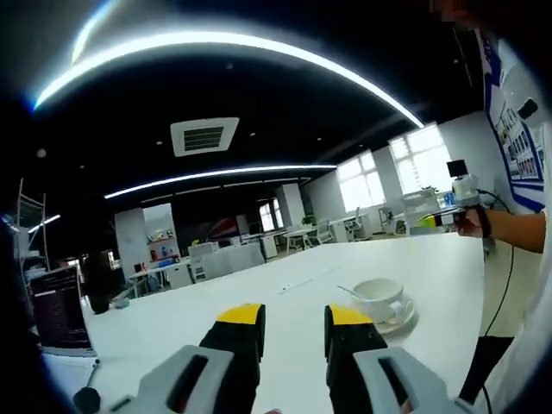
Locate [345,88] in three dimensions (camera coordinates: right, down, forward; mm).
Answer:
(828, -2031, 2084)

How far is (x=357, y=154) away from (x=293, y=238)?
10.897 ft

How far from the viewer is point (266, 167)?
4.37 meters

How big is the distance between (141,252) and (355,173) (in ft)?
22.75

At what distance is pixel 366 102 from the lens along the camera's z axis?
97.24 inches

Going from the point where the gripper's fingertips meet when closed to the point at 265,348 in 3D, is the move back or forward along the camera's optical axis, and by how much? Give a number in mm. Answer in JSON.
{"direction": "forward", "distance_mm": 168}

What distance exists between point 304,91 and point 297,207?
4.12 m

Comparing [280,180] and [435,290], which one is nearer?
[435,290]

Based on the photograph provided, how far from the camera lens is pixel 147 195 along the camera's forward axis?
380.1 cm

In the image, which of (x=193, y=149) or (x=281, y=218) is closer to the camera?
(x=193, y=149)

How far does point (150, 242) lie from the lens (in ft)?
9.93

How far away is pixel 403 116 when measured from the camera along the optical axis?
2.76m

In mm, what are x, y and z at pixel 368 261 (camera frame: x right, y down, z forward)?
(322, 155, 688)

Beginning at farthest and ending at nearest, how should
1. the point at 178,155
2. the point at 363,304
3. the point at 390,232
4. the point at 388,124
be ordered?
1. the point at 390,232
2. the point at 388,124
3. the point at 178,155
4. the point at 363,304

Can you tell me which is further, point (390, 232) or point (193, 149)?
point (390, 232)

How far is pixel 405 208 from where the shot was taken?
182.0 cm

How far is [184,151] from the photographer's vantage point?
7.637ft

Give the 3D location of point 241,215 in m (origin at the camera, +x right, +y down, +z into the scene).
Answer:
(-1.570, -0.285, 5.811)

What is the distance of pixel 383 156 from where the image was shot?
447.8cm

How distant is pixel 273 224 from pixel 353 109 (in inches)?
166.54

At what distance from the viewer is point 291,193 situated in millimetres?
6018

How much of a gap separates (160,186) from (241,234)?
2.90 meters

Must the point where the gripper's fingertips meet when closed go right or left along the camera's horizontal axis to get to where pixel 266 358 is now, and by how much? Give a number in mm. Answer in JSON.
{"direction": "left", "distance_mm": 39}

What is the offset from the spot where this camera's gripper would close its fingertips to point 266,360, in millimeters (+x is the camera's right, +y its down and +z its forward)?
(-40, 190, 128)

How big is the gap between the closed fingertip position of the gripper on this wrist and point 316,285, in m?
0.50

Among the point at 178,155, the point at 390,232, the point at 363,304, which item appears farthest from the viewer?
the point at 390,232

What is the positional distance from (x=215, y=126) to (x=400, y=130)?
429.7cm
